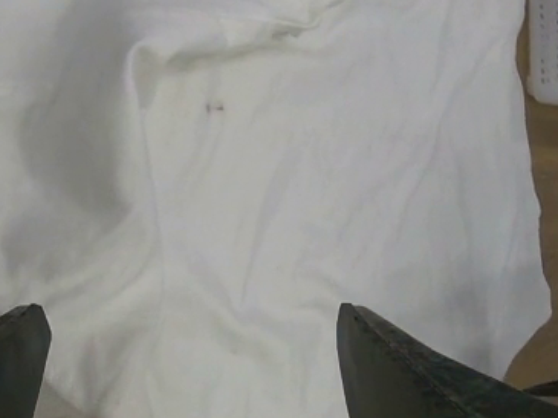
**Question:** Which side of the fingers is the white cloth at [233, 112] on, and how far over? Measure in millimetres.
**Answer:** 16 mm to the right

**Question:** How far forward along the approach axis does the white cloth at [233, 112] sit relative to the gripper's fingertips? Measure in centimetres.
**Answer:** ~18.9 cm

